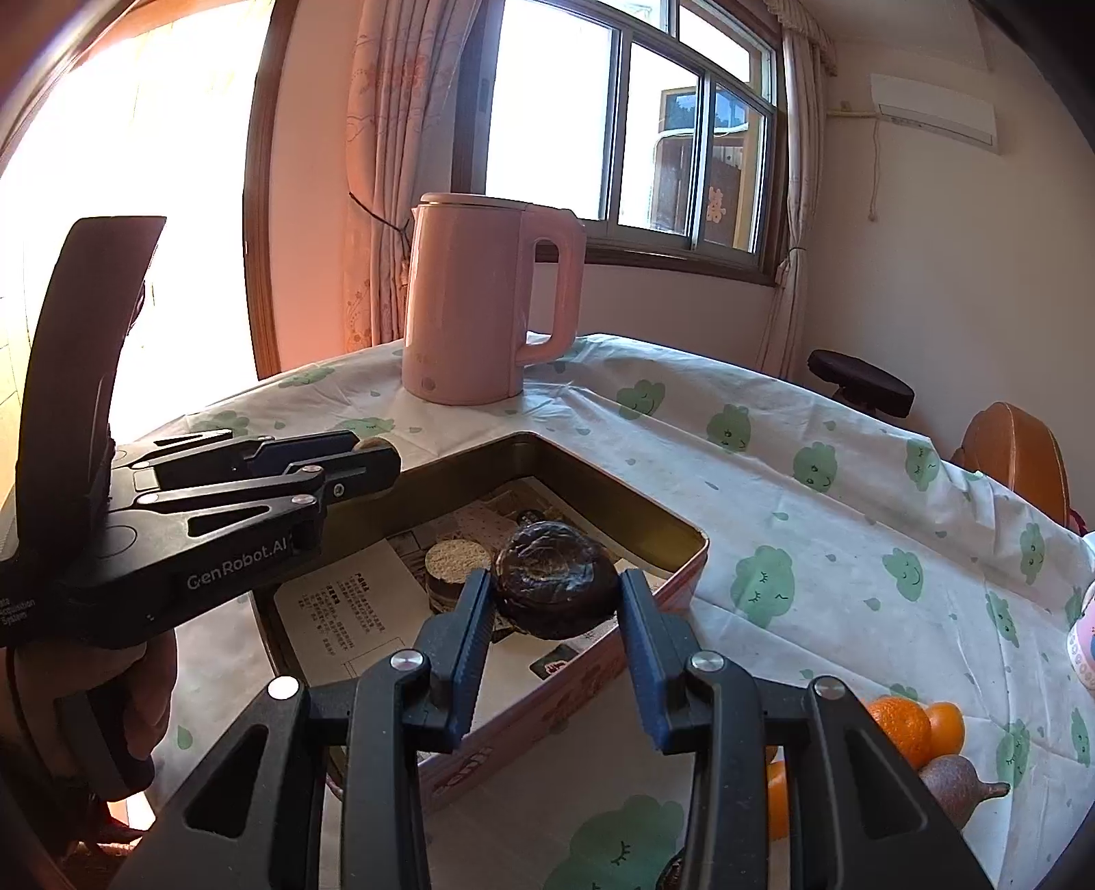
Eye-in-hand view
Edge to edge, the dark wrinkled fruit at [556, 582] spans 0.03m.
Looking through the camera, the dark wrinkled fruit at [556, 582] is about 0.11m away.
